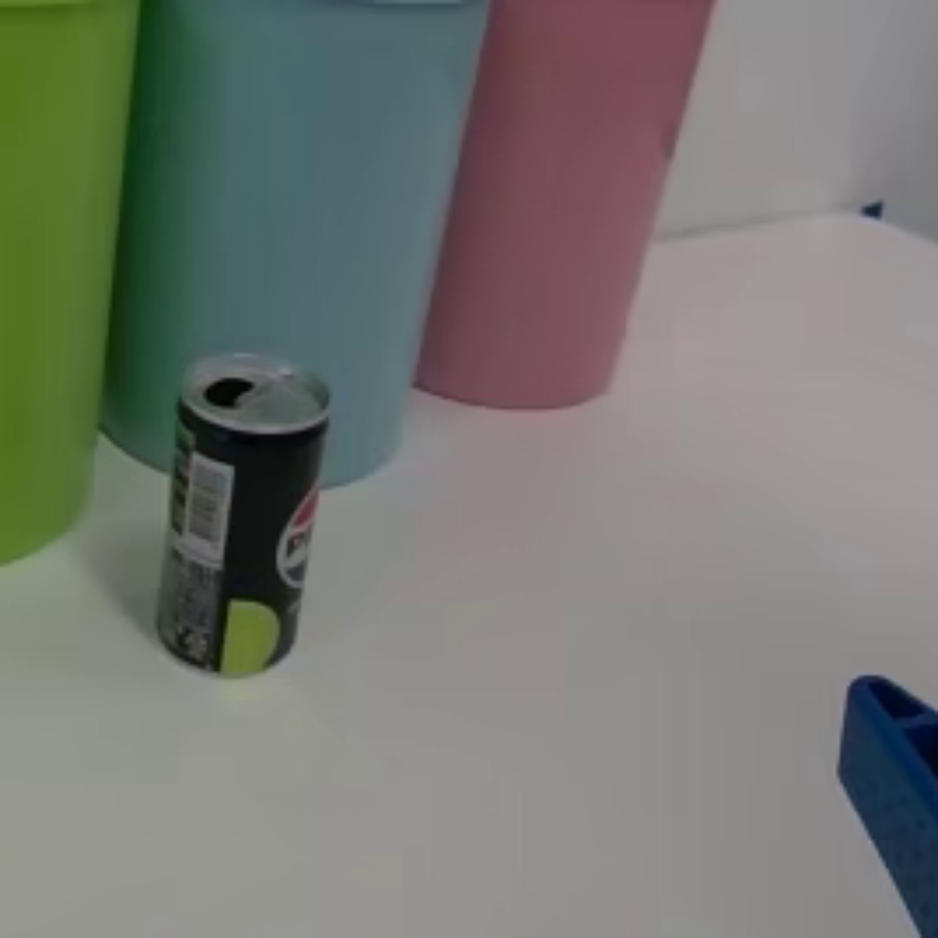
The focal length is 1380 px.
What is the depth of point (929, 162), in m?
1.161
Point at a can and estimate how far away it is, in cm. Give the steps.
Position in the image: (250, 519)
Edge pixels: (217, 672), (260, 363)
Apparent size = sqrt((260 - 217)^2 + (672 - 363)^2) = 312 px
True size: about 11.0 cm
Distance = focal length * true size / apparent size = 1380 * 11.0 / 312 = 48.7 cm
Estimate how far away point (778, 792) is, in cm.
46.1
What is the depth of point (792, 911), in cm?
41.4
